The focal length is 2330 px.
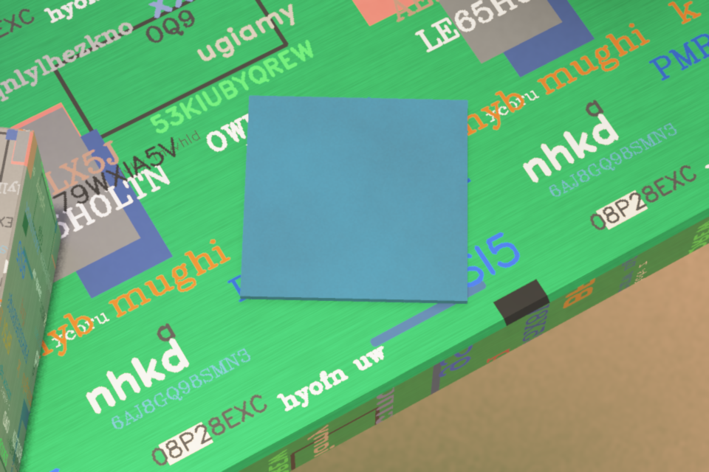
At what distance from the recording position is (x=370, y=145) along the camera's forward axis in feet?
2.510

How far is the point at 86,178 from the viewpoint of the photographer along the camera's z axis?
0.762 metres

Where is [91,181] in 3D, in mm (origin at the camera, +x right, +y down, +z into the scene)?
(-86, -18, 762)

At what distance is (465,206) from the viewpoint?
756 millimetres

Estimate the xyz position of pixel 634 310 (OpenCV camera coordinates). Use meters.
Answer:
(0.202, 0.054, 1.679)

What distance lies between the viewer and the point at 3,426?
68.5cm

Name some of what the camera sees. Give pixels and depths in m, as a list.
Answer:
- tile (356, 200): 0.757 m

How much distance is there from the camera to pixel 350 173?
761 mm

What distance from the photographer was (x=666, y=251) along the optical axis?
767mm

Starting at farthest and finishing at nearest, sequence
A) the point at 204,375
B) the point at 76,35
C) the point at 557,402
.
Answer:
the point at 557,402 > the point at 76,35 > the point at 204,375

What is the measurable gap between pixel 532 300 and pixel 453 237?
3.3 cm

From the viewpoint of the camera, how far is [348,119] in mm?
769

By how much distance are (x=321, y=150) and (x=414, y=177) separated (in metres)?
0.032

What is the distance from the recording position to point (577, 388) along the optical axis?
165.4 centimetres

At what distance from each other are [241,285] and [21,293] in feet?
0.268

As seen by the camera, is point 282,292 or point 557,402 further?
point 557,402

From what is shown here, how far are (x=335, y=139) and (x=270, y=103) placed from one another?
0.025 m

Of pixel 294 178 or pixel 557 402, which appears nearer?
pixel 294 178
